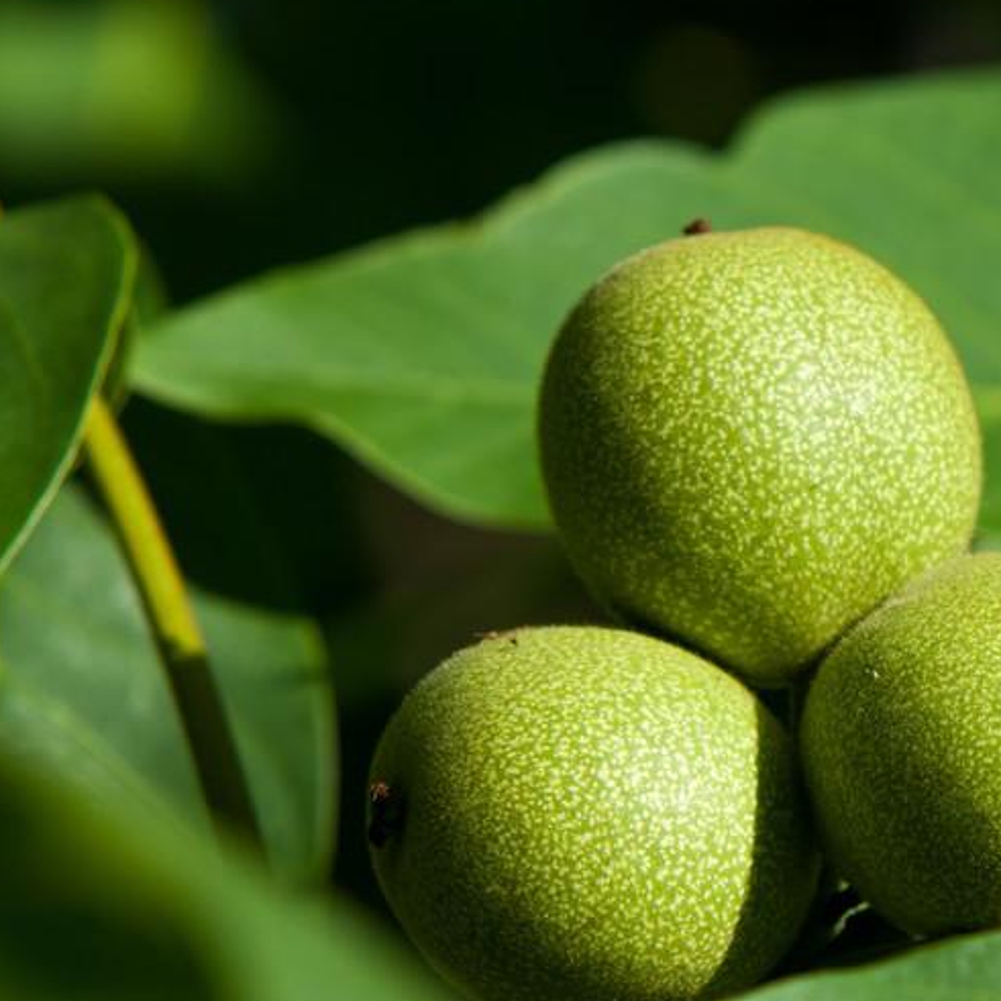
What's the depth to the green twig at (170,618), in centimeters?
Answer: ~34.7 cm
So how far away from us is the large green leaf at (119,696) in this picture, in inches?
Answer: ~15.0 in
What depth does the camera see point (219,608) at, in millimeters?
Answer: ~397 mm
